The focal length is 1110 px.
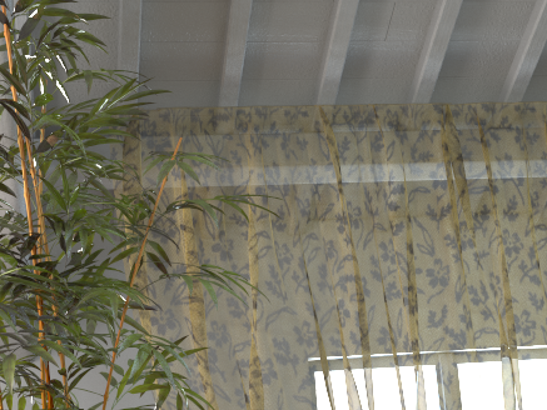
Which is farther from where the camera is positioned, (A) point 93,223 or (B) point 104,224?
(B) point 104,224

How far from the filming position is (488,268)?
402 inches

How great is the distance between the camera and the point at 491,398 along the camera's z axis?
996 cm

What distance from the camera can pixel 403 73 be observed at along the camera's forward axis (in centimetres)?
487

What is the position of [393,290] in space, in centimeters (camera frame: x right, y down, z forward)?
(111, 80, 1032)

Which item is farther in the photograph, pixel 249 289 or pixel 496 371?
pixel 249 289

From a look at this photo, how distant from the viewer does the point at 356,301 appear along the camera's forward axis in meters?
10.3

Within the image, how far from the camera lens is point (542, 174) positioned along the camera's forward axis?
10217mm

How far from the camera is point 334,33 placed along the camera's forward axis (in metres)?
4.55

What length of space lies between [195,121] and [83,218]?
8042 millimetres

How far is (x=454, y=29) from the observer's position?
186 inches

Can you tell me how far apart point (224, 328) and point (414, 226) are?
2062mm

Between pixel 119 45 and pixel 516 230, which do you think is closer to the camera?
pixel 119 45

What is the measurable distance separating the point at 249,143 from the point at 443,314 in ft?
7.49

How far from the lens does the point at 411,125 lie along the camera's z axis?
1058 centimetres

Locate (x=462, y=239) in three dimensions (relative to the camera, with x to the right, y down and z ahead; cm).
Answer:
(177, 33, 1046)

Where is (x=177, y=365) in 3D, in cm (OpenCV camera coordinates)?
(-93, 155, 1057)

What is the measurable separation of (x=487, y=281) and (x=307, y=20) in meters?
6.22

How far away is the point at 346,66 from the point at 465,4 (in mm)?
548

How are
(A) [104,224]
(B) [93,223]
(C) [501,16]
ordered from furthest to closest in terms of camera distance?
(C) [501,16] > (A) [104,224] > (B) [93,223]

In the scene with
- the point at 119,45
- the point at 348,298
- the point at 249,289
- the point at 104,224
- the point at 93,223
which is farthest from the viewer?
the point at 249,289

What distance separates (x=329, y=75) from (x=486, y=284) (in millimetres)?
5109

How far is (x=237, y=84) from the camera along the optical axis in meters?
4.67
